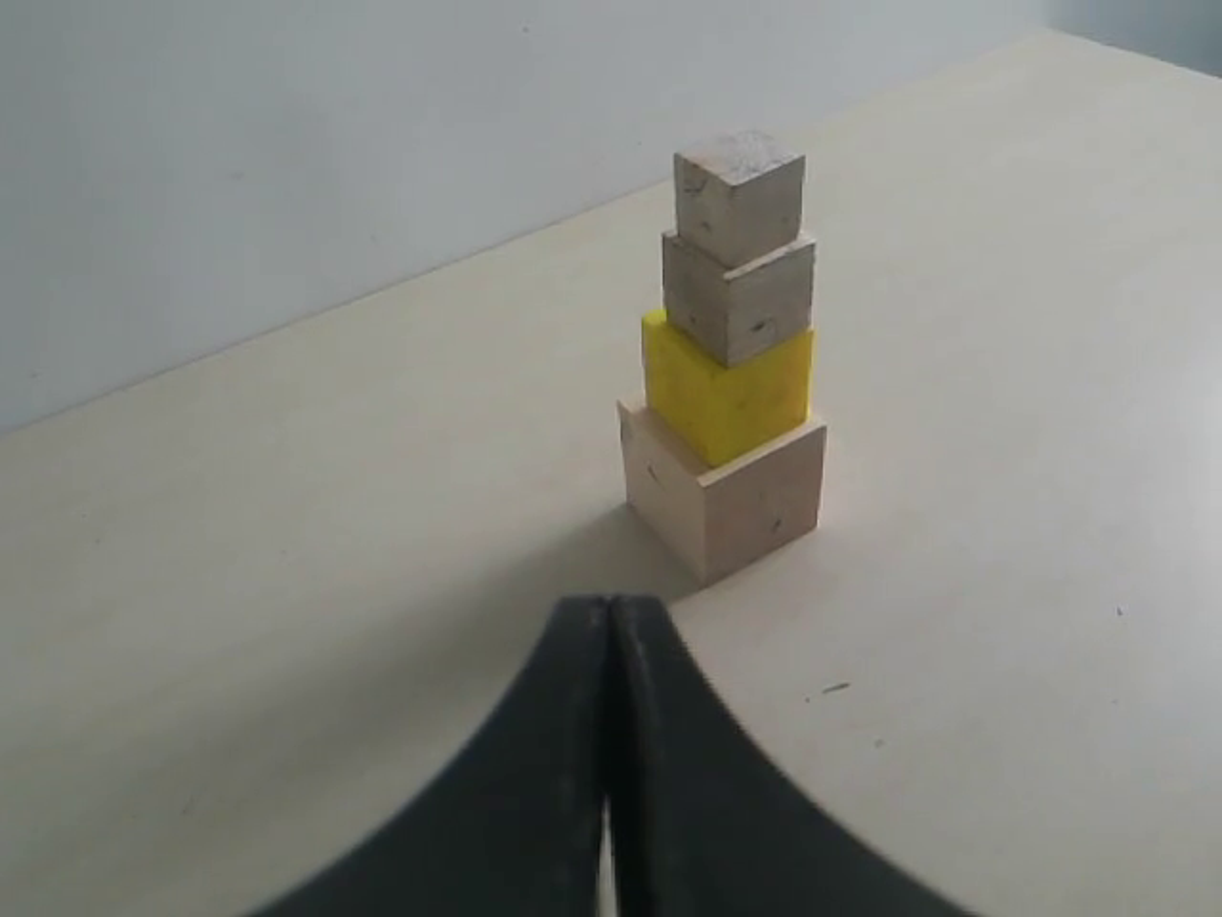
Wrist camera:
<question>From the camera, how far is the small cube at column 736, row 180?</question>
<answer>14.7 inches.</answer>
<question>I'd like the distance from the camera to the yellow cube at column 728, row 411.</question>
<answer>17.4 inches.</answer>
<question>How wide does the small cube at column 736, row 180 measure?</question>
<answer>2.1 inches.</answer>
